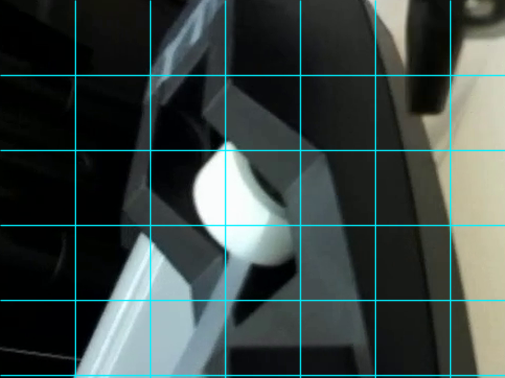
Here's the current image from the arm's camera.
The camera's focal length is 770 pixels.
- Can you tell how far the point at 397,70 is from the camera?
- 23.9 centimeters.
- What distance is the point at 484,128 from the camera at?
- The depth is 21.4 centimeters.
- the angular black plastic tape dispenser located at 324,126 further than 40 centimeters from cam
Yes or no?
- no
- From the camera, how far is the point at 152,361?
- Maybe 35.6 centimeters.
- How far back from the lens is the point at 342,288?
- Estimated at 16.7 centimeters.
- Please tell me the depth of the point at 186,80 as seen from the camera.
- I'd say 23.1 centimeters.
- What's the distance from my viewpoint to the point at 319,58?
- Estimated at 21.6 centimeters.
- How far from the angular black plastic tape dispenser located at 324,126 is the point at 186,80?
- 5.5 centimeters or so.
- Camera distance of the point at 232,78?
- Roughly 19.1 centimeters from the viewpoint.
